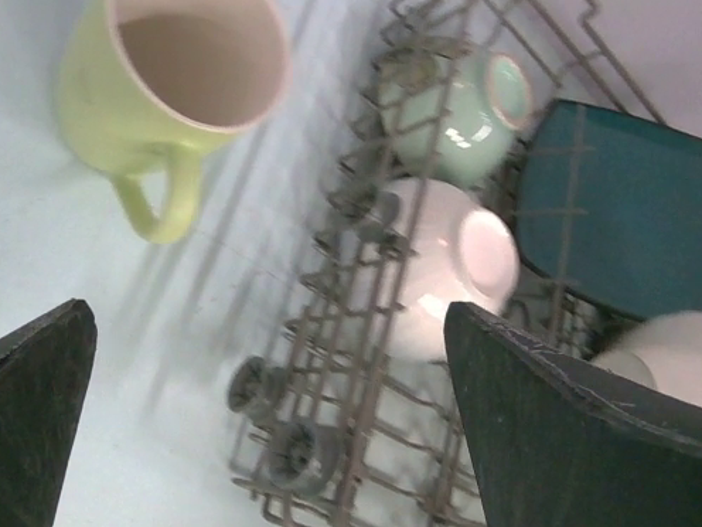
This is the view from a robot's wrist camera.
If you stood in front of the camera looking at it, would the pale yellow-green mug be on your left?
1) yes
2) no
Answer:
2
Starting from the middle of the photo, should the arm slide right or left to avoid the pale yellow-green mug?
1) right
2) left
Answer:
1
